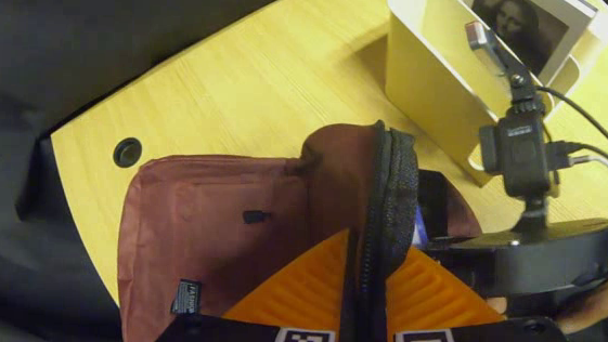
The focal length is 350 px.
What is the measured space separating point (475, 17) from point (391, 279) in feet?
1.193

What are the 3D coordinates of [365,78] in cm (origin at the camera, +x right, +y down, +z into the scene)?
(9.4, -16.0, 50.4)

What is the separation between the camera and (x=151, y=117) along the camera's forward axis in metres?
0.520

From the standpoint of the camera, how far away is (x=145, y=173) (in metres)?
0.367

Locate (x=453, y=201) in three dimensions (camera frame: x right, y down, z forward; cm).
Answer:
(17.2, 4.7, 38.1)

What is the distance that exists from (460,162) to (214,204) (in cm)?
31.6

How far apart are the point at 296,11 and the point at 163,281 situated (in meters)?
0.542

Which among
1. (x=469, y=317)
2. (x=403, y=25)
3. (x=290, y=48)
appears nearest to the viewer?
(x=469, y=317)

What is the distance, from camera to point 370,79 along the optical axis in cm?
50.3

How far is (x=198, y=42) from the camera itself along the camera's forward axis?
22.18 inches

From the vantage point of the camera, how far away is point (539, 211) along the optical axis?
18.4 cm

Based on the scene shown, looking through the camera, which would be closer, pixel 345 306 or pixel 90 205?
pixel 345 306

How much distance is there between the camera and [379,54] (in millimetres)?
518

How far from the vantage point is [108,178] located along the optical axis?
48.4cm

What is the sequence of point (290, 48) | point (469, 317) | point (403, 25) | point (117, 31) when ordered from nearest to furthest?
point (469, 317)
point (403, 25)
point (117, 31)
point (290, 48)

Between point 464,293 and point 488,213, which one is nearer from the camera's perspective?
point 464,293

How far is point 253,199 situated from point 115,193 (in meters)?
0.249

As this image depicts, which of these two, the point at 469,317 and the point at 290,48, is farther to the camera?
the point at 290,48

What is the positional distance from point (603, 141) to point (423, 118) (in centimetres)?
32.3

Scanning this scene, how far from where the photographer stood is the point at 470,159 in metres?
0.406

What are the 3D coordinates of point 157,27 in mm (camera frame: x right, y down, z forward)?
(-238, -236, 463)

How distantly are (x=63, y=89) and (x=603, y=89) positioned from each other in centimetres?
93.5

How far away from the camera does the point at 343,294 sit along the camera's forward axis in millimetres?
103
